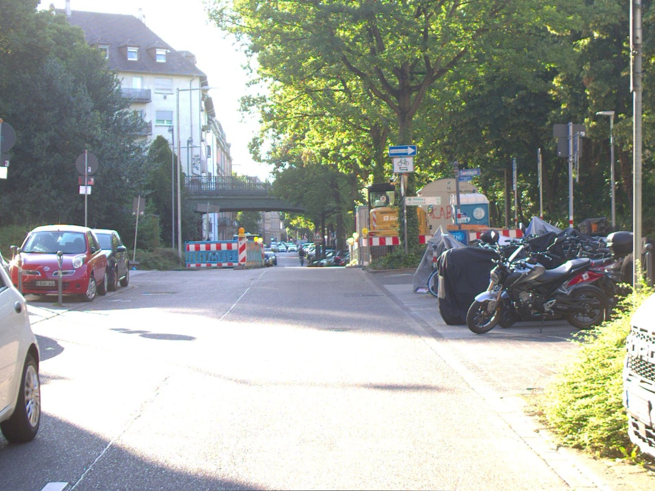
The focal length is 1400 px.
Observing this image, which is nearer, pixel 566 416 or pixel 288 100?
pixel 566 416

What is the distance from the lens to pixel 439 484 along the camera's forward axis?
26.9 ft

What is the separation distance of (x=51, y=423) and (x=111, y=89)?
53.2 m

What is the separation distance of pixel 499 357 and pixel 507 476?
7.47m

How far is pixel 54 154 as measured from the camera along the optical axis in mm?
55352

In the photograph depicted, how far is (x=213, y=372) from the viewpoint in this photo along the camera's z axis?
1389cm

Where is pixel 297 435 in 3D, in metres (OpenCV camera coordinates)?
(-0.21, 1.34, 9.94)

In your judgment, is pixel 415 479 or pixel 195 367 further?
pixel 195 367

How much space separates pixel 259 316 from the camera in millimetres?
22328

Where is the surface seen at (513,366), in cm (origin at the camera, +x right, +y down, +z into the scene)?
(196, 127, 1480)

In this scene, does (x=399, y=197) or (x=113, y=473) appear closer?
(x=113, y=473)

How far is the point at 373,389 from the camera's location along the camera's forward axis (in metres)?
12.7

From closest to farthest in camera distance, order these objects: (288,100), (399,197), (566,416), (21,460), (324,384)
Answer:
1. (21,460)
2. (566,416)
3. (324,384)
4. (399,197)
5. (288,100)

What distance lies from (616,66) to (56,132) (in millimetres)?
22777

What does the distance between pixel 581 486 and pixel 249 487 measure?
75.9 inches

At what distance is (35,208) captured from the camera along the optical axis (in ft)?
182

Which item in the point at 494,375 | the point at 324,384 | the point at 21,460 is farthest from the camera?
the point at 494,375

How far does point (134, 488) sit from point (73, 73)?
51114mm

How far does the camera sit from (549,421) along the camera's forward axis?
34.8 feet

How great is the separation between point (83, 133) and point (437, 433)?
4804cm

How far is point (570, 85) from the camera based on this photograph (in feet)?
159

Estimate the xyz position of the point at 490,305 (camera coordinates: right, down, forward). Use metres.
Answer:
(2.15, 0.79, 18.50)

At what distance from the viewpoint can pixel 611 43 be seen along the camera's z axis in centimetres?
4932
